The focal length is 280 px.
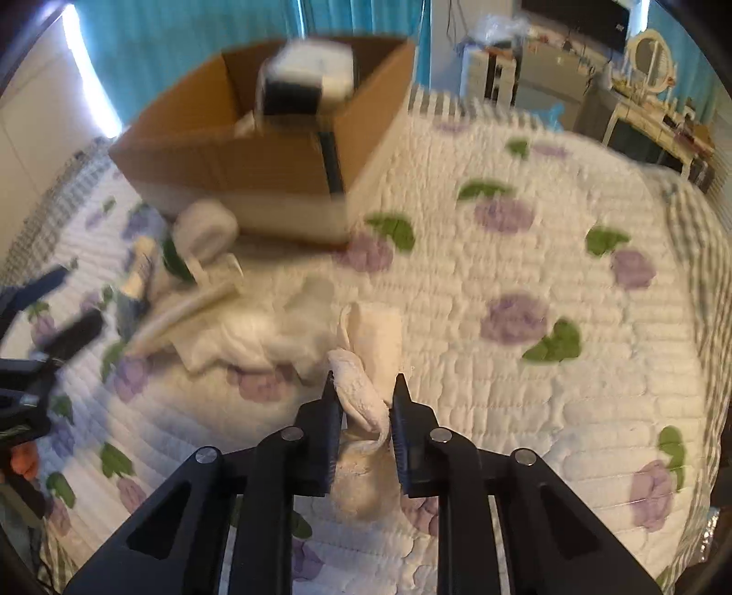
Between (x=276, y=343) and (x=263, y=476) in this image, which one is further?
(x=276, y=343)

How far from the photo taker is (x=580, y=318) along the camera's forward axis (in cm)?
14.5

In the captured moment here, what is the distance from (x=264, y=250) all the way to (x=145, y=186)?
127mm

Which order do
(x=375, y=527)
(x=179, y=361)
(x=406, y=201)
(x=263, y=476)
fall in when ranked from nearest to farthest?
(x=263, y=476)
(x=375, y=527)
(x=179, y=361)
(x=406, y=201)

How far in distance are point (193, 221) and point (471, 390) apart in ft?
0.642

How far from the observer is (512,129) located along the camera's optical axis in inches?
9.79

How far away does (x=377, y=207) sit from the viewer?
22.4 centimetres

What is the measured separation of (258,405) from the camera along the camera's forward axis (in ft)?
0.504

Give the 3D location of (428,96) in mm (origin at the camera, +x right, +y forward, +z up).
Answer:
(89, 309, 297)

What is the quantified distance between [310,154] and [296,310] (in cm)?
9.0

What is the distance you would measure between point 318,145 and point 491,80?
1.599 meters

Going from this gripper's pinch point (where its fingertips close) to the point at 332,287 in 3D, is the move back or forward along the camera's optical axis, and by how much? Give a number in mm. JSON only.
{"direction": "forward", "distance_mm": 52}

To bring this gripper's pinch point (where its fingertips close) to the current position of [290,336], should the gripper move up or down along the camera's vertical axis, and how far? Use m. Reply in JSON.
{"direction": "up", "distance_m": 0.021}

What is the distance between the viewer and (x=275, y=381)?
16.2 centimetres

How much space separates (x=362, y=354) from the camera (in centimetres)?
11.3

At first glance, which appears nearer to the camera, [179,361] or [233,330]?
[233,330]

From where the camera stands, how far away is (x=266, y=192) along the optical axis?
0.489 feet

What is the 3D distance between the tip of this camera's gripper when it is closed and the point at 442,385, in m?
0.048

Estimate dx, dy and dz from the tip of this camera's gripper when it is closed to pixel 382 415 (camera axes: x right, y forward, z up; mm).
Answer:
(5, -32, -3)

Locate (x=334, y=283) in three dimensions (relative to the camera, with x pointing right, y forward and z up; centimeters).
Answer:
(-2.1, 19.5, 1.7)

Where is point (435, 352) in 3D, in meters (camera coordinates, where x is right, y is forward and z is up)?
(0.042, 0.164, -0.027)

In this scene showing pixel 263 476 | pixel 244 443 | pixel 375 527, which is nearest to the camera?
pixel 263 476

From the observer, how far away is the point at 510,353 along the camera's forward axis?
0.150 metres

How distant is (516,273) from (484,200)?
0.071m

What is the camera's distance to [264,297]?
19.3 cm

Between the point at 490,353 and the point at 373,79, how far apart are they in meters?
0.172
